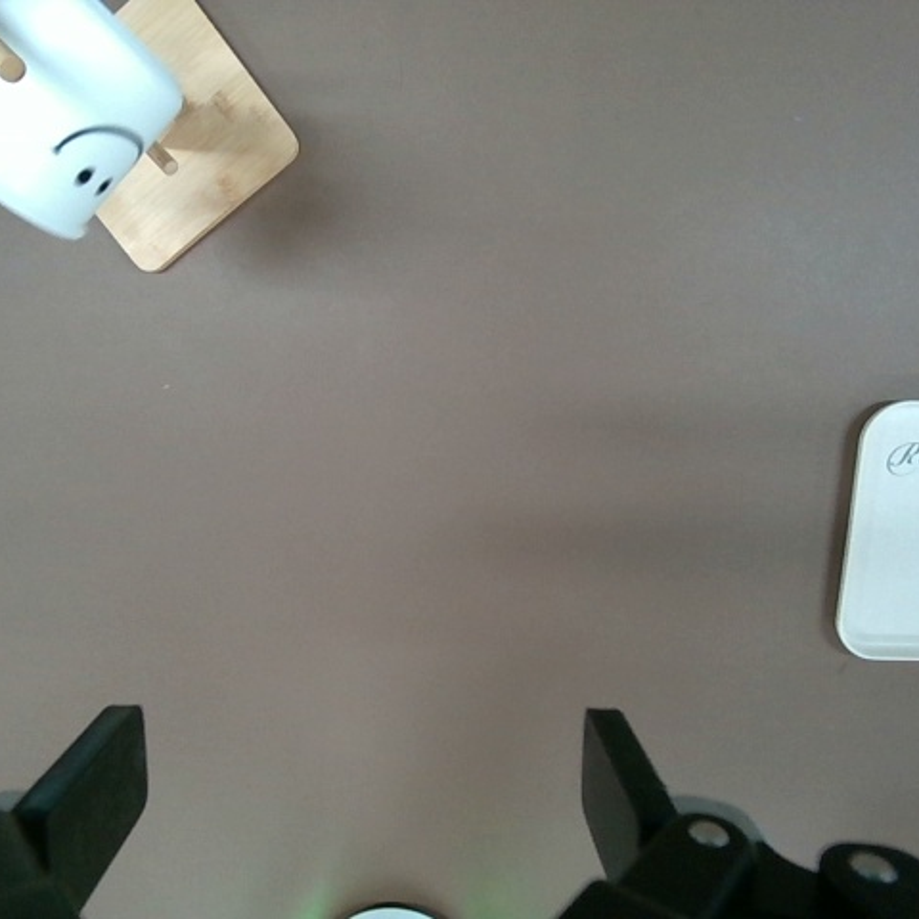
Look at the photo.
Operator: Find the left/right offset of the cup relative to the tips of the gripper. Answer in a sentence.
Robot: The left/right gap between the gripper fingers and the cup measures 14.0 centimeters left.
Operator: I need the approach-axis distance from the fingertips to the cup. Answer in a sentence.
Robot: In the gripper's forward direction, the gap from the tips to the cup measures 15.4 centimeters.
